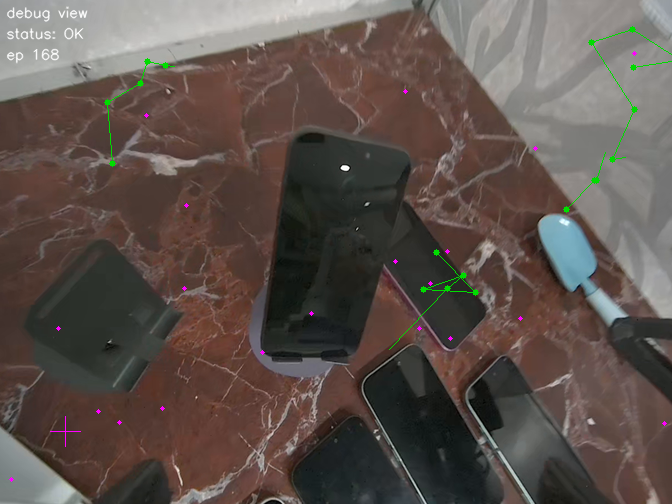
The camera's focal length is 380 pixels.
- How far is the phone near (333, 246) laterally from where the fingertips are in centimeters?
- left 1.2 centimeters
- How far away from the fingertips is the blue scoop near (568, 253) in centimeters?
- roughly 44.1 centimeters
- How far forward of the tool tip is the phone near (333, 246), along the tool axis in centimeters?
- roughly 14.7 centimeters
